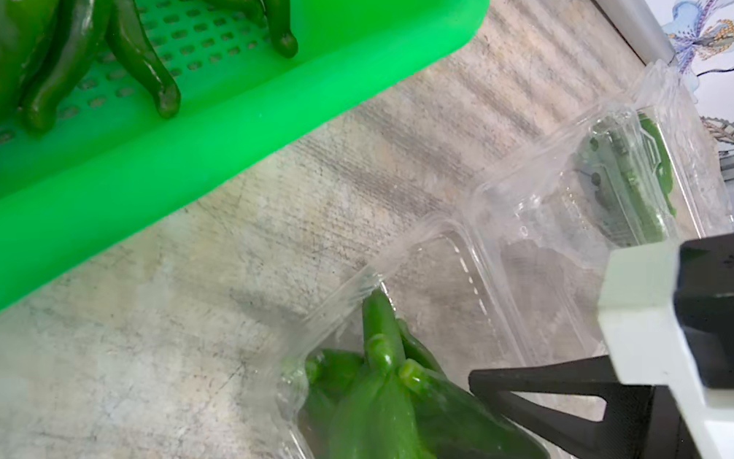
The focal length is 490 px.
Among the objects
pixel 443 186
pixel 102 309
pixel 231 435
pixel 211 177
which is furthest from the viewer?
pixel 443 186

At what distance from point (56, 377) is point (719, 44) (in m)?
0.737

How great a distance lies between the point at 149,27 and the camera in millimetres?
201

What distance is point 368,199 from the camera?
0.275 m

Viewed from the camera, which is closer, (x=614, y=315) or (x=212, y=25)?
(x=614, y=315)

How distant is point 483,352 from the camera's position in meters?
0.318

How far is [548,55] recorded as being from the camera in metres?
0.459

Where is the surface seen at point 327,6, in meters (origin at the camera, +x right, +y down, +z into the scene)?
(-0.021, -0.104, 0.248)

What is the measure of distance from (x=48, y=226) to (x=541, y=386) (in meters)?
0.193

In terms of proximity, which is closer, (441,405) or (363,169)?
(441,405)

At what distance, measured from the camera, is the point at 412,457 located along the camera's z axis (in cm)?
18.3

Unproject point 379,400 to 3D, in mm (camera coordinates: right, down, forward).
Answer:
(4, 63, 190)

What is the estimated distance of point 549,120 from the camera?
0.437m

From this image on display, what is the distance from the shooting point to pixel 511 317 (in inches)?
13.55

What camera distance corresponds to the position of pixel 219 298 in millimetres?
207

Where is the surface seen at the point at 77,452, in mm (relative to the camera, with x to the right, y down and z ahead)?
(-100, 72, 162)

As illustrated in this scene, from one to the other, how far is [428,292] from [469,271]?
0.142 feet

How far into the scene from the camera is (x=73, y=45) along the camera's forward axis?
16.0cm

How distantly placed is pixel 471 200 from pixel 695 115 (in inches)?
21.76

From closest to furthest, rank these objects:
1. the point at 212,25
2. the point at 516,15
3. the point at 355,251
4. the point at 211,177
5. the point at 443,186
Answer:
the point at 211,177, the point at 212,25, the point at 355,251, the point at 443,186, the point at 516,15

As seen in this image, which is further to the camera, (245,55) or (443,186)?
(443,186)

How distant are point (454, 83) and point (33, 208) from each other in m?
0.307

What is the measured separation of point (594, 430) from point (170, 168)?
19.6cm
